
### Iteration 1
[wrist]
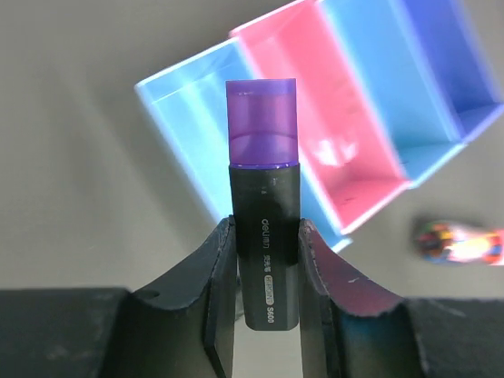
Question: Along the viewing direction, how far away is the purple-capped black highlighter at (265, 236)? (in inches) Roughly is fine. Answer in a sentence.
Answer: The range from the camera to the purple-capped black highlighter at (265, 236) is 5 in.

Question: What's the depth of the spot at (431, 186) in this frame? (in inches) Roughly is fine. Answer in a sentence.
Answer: The spot at (431, 186) has a depth from the camera of 16 in.

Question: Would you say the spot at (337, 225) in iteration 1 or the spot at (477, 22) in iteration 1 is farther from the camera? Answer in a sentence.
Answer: Depth comparison of the spot at (337, 225) in iteration 1 and the spot at (477, 22) in iteration 1: the farther is the spot at (477, 22) in iteration 1.

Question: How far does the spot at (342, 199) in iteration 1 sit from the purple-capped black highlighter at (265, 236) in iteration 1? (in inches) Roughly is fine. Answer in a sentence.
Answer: The distance of the purple-capped black highlighter at (265, 236) in iteration 1 from the spot at (342, 199) in iteration 1 is about 8 in.


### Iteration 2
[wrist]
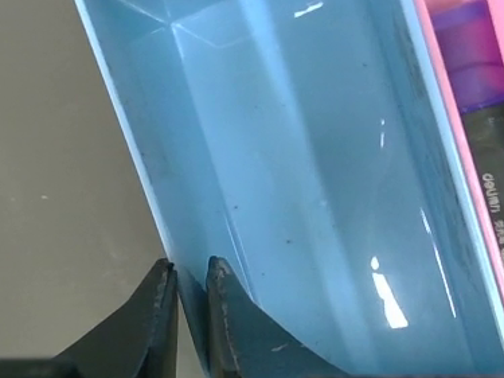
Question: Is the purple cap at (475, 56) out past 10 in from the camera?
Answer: No

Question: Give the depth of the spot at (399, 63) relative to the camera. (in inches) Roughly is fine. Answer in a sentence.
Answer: The spot at (399, 63) has a depth from the camera of 6 in.

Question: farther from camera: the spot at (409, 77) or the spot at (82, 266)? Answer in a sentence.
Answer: Of the spot at (409, 77) and the spot at (82, 266), the one farther from the camera is the spot at (82, 266).

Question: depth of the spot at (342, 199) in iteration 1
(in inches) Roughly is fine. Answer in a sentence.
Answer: From where the picture was taken, the spot at (342, 199) in iteration 1 is about 13 in away.

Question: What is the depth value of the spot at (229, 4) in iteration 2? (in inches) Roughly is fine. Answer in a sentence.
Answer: The distance from the camera to the spot at (229, 4) in iteration 2 is 7 in.

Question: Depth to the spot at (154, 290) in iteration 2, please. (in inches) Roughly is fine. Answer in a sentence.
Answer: The picture puts the spot at (154, 290) in iteration 2 at a depth of 4 in.

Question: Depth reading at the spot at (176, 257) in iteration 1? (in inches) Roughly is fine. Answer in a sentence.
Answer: The camera sees the spot at (176, 257) in iteration 1 at a depth of 12 in.

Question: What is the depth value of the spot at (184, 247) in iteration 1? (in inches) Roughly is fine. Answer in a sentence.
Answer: The camera is separated from the spot at (184, 247) in iteration 1 by 12 in.

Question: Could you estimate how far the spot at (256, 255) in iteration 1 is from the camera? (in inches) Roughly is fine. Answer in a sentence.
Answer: Along the camera's viewing axis, the spot at (256, 255) in iteration 1 is 5 in out.

